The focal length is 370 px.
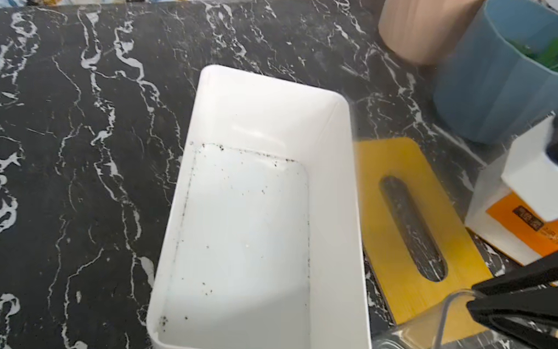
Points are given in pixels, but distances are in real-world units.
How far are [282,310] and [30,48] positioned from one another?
1.199 ft

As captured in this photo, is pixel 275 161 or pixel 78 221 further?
pixel 275 161

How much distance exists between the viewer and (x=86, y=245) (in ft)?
0.940

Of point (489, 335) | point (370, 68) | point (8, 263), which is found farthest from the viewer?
point (370, 68)

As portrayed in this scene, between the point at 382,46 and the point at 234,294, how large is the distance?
0.416 metres

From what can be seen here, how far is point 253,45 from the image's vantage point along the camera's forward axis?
48.2cm

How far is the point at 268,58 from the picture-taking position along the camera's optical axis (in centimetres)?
47.6

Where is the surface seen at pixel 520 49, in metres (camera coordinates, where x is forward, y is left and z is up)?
(0.481, -0.297, 0.145)

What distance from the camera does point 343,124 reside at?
1.035 feet

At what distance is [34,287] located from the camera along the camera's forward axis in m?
0.260

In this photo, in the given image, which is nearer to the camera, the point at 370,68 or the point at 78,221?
the point at 78,221

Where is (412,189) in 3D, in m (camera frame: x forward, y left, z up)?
(0.417, -0.144, -0.015)

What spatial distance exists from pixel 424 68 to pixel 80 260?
0.502 m

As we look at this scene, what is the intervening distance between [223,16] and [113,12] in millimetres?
140

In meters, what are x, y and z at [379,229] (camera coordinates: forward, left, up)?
(0.376, -0.099, -0.051)

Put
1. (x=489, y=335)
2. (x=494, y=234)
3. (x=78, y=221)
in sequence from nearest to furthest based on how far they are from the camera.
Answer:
(x=78, y=221) < (x=489, y=335) < (x=494, y=234)

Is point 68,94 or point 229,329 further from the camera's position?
point 68,94

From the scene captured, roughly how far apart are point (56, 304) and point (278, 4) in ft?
1.524

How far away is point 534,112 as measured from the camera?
429 millimetres

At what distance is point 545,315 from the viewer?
210 millimetres

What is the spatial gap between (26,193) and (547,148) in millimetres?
354

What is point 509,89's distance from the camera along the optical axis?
41.3 centimetres

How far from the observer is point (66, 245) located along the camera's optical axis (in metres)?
0.282
